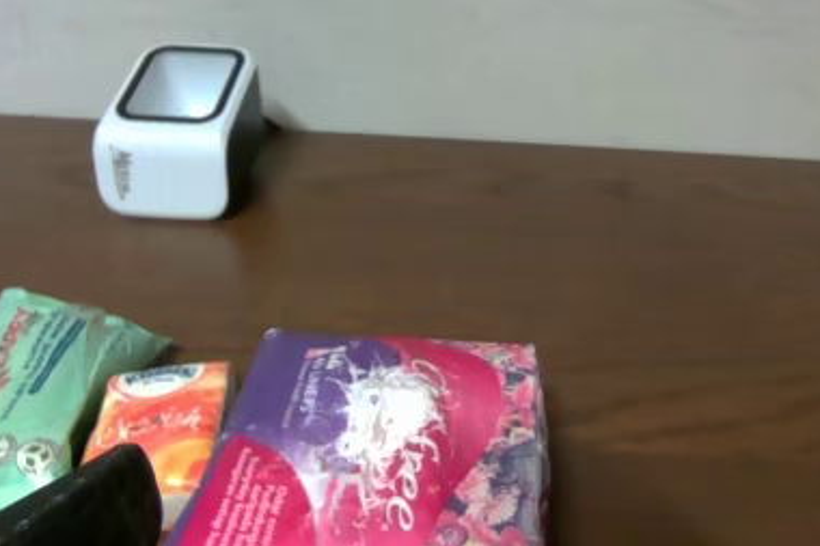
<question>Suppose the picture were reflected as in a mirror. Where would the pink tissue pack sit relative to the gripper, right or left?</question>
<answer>right</answer>
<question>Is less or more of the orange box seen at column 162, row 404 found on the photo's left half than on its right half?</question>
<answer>more</answer>
